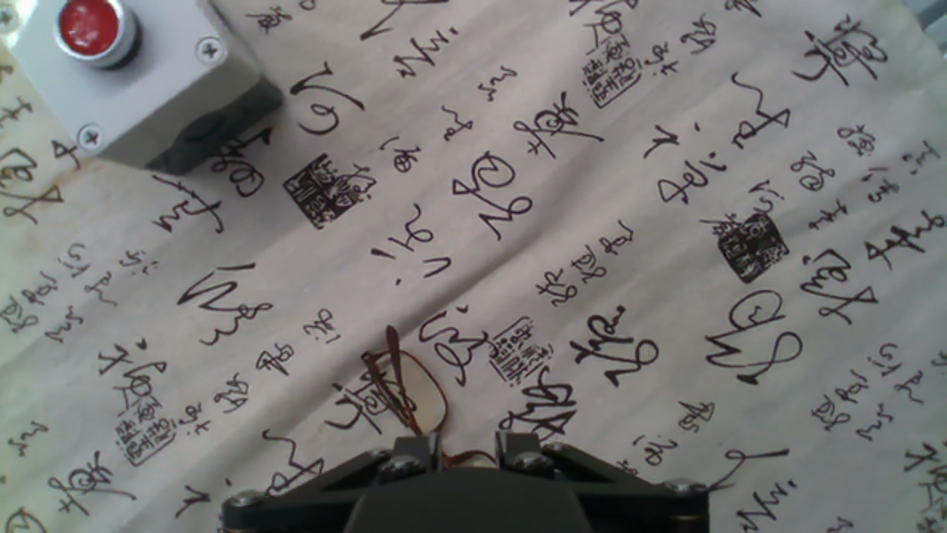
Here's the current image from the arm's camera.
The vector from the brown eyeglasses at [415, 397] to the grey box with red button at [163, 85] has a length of 17.8 cm.
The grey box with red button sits 25.4 cm from the camera.
